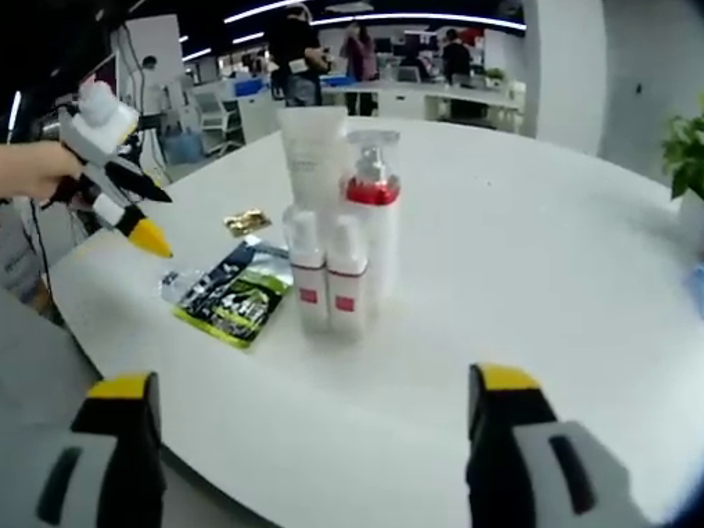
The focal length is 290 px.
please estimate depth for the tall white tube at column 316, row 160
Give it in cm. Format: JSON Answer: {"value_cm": 21.2}
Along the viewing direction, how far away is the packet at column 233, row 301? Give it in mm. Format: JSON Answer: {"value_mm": 293}
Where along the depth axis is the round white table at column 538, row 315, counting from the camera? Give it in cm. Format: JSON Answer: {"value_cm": 26.4}
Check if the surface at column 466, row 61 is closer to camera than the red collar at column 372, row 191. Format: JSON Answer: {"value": false}
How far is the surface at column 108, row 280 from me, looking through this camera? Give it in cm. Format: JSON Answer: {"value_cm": 32.1}
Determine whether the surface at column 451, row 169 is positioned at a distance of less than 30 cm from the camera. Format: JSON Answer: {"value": false}
